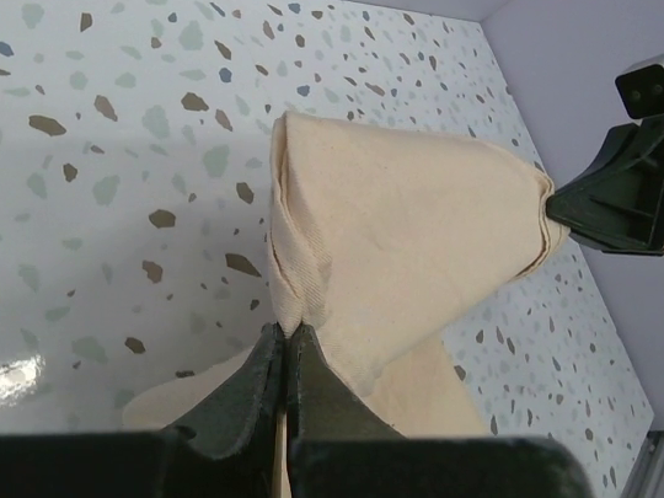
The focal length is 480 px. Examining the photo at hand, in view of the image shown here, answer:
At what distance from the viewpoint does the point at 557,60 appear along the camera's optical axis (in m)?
0.751

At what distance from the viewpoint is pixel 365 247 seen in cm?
17.6

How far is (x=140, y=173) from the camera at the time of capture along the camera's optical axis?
0.328 metres

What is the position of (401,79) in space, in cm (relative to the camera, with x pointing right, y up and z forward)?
(8.5, 20.7, 58.8)

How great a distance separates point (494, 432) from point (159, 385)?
0.359 meters

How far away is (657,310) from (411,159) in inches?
28.62

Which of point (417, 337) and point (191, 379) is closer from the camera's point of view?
point (417, 337)

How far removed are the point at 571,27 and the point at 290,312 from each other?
780mm

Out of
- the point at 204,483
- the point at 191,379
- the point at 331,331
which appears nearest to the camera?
the point at 204,483

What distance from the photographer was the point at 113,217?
1.007ft

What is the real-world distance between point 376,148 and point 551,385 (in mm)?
523

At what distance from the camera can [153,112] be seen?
0.349 metres

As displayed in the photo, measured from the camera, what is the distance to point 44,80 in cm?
30.4

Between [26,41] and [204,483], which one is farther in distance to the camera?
[26,41]

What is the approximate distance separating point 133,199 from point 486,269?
0.229 meters

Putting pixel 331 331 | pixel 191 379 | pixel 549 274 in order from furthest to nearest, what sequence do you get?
pixel 549 274
pixel 191 379
pixel 331 331

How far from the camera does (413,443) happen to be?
0.111ft

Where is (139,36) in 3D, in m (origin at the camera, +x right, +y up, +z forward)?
(-0.148, 0.164, 0.362)

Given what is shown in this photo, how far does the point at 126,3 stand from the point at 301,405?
1.266ft

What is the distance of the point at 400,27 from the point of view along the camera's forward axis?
0.628 m

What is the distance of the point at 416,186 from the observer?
0.206 meters

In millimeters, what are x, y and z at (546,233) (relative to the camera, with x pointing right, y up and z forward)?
(145, 11, 327)
